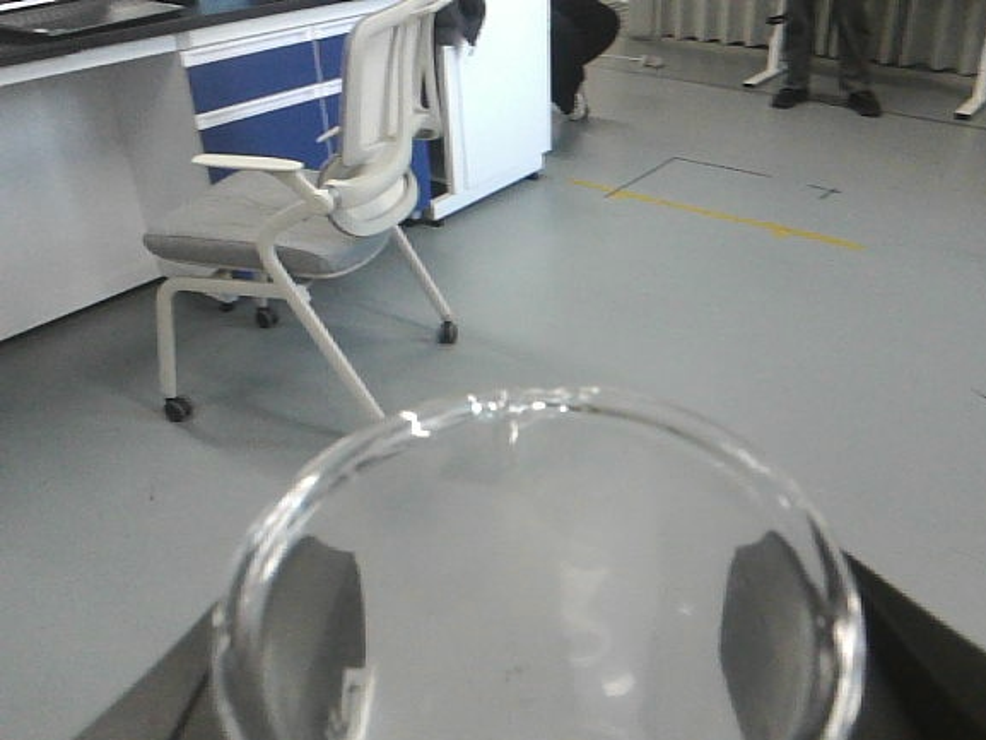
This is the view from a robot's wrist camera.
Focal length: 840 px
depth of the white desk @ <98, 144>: 2.207 m
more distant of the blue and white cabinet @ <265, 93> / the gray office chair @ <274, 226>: The blue and white cabinet
